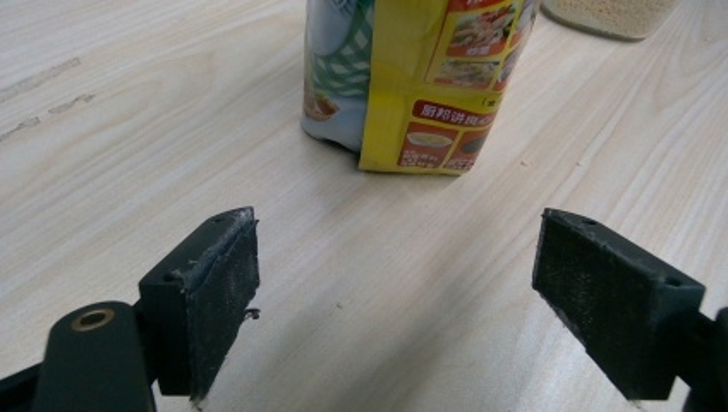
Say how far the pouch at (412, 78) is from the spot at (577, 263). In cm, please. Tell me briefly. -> About 7.0 centimeters.
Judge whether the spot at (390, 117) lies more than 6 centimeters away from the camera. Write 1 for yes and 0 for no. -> 1
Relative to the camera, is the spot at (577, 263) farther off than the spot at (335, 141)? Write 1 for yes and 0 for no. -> 0
